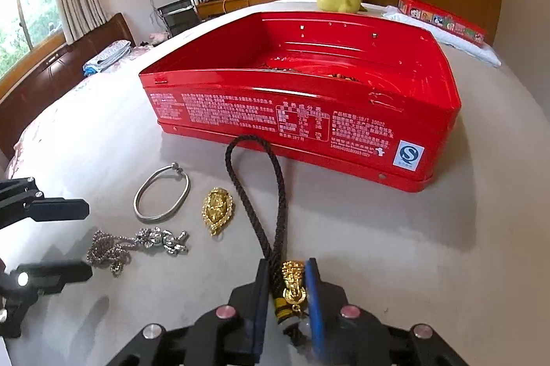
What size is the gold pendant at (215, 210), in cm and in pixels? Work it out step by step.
True span ≈ 2.5 cm
Edges: (205, 225), (229, 193)
Span in the image = √((229 - 205)² + (225 - 193)²) = 40 px
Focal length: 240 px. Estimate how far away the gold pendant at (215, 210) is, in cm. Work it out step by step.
Distance = focal length · true span / span in the image = 240 · 2.5 / 40 = 15.0 cm
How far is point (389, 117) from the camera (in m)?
0.11
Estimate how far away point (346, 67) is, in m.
0.26
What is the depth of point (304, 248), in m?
0.13
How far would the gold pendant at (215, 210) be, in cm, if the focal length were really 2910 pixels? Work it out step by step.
Distance = focal length · true span / span in the image = 2910 · 2.5 / 40 = 181.9 cm
